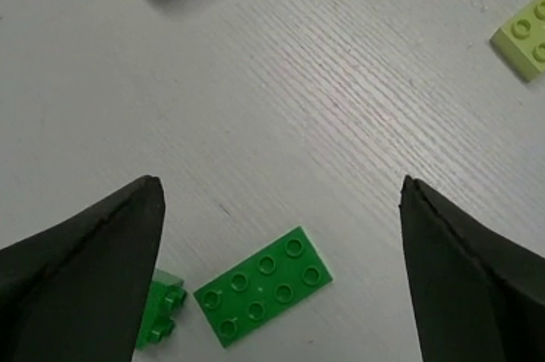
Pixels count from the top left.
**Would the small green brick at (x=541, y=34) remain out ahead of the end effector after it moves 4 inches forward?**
Yes

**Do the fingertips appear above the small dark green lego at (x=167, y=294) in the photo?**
Yes

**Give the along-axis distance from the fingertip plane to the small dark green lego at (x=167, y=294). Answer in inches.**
1.0 inches

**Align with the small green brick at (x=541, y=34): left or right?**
Right

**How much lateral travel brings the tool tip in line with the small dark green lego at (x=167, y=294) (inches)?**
Left 2.3 inches

